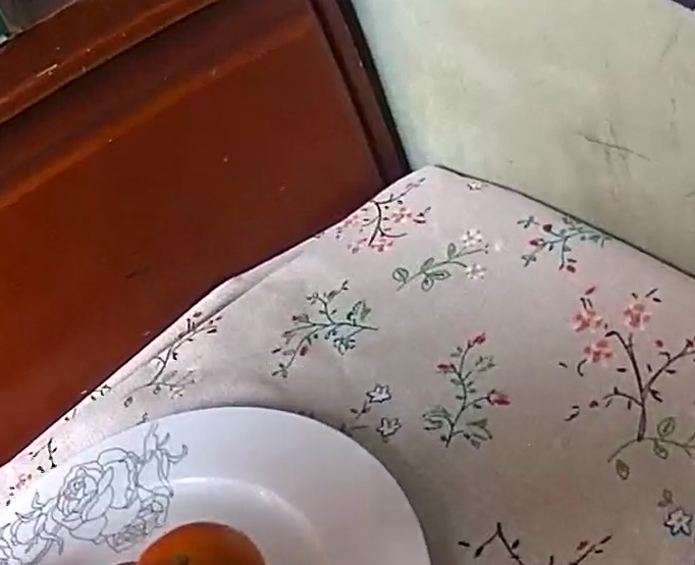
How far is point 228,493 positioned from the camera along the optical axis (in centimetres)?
26.7

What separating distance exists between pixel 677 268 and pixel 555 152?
0.228ft

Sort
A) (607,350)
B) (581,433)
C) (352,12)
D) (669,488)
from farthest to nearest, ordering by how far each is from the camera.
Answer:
(352,12), (607,350), (581,433), (669,488)

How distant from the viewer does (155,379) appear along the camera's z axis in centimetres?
34.0

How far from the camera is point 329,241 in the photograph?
1.233 feet

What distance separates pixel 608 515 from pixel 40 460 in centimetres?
24.6

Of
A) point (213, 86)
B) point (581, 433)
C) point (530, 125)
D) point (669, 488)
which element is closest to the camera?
point (669, 488)

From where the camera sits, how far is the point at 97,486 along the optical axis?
0.286m

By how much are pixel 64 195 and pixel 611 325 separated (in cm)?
23.3

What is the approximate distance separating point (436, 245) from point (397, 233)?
0.083ft

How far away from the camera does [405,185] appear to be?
38.5 centimetres

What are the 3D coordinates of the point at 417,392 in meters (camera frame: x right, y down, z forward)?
(0.026, 0.040, 0.278)

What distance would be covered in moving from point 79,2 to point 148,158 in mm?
83

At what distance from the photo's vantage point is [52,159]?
31.1 cm

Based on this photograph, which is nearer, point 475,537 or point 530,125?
point 475,537

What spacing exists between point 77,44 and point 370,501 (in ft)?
0.684

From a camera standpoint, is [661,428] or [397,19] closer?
[661,428]

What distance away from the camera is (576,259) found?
296mm

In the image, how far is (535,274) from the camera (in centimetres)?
30.0

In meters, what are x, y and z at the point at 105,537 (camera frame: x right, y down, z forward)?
(-0.093, 0.098, 0.272)

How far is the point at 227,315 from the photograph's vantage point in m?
0.357

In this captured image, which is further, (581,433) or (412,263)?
(412,263)

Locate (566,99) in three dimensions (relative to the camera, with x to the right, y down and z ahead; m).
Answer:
(0.087, -0.073, 0.284)
